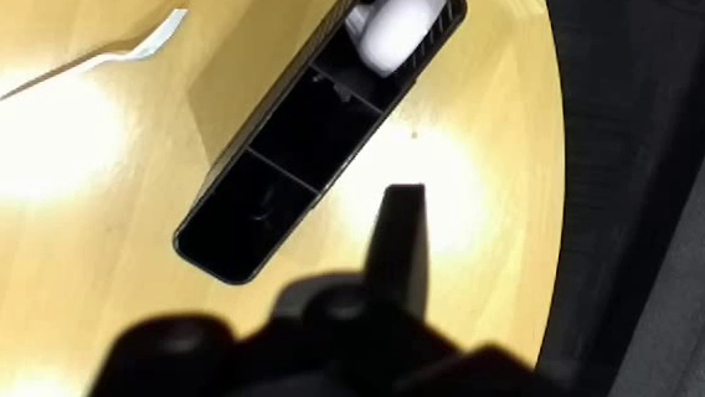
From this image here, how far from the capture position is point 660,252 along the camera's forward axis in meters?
1.439

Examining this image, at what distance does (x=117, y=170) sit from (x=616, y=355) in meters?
1.049

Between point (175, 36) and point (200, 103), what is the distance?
0.056 metres

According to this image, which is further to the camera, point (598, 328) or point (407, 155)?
point (598, 328)

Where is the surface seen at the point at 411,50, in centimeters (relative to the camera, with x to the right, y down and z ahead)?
(4.0, -10.1, 61.6)

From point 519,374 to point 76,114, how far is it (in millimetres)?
676

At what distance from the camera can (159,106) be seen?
2.377 ft

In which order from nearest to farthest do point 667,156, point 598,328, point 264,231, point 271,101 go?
point 271,101 < point 264,231 < point 667,156 < point 598,328

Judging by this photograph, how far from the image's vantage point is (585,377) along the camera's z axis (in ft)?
5.144

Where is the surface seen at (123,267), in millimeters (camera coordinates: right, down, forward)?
(-183, 54, 796)

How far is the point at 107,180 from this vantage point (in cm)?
75.7

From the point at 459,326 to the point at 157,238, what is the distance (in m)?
0.274

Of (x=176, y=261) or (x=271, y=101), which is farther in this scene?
(x=176, y=261)

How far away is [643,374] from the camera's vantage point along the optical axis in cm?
126.4

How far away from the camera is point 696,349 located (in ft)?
3.657

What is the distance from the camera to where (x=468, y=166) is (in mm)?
762

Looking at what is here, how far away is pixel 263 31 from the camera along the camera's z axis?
69.6 cm

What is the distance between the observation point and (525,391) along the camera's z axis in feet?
0.303

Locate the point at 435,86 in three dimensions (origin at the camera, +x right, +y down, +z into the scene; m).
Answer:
(0.067, -0.090, 0.727)

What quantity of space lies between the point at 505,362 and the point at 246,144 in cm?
53.7

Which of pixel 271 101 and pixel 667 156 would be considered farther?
pixel 667 156

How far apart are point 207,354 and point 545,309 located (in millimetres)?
749

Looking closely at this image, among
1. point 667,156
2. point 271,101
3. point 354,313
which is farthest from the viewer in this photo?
point 667,156
